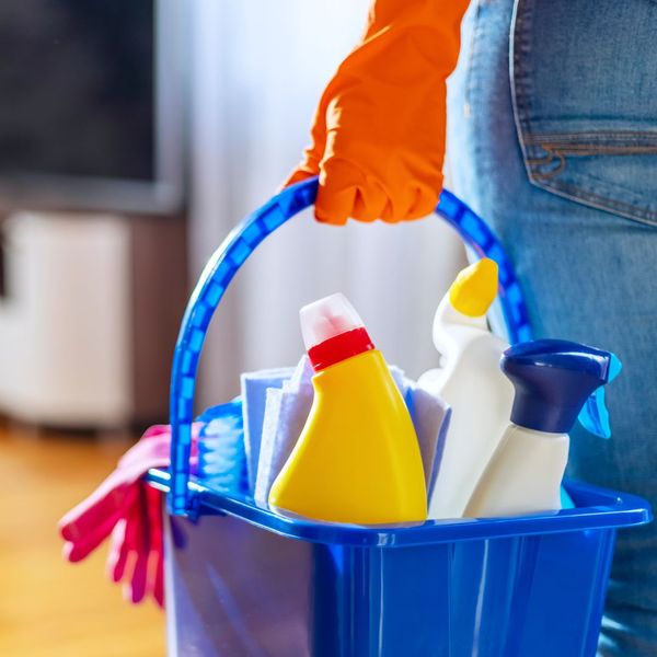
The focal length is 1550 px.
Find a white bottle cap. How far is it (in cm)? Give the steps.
Pixel: (327, 319)
Endpoints: (301, 331), (354, 308)
Size in pixels = sqrt((354 - 301)^2 + (331 - 308)^2) = 58 px
Actual size ≈ 4.0 cm
Distance from the camera = focal length * actual size / size in pixels = 1550 * 4.0 / 58 = 106.9 cm
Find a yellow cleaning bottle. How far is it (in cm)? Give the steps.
Pixel: (350, 430)
Endpoints: (335, 295), (364, 522)
Size in pixels = sqrt((364 - 335)^2 + (522 - 295)^2) = 229 px
Actual size ≈ 15.5 cm
Distance from the camera = focal length * actual size / size in pixels = 1550 * 15.5 / 229 = 104.9 cm
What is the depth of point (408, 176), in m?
1.133
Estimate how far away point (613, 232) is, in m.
1.174
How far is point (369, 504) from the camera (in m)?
1.030
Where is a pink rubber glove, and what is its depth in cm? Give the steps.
Pixel: (127, 520)
Endpoints: (112, 579), (151, 428)
Size in pixels = sqrt((151 - 112)^2 + (579 - 428)^2) = 156 px
Actual size ≈ 12.8 cm
Distance from the camera = focal length * actual size / size in pixels = 1550 * 12.8 / 156 = 127.2 cm
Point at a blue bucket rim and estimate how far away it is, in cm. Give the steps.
Pixel: (430, 530)
Endpoints: (146, 477), (649, 521)
Size in pixels = sqrt((649 - 146)^2 + (521 - 477)^2) = 505 px
Actual size ≈ 33.7 cm
Distance from the camera = focal length * actual size / size in pixels = 1550 * 33.7 / 505 = 103.4 cm
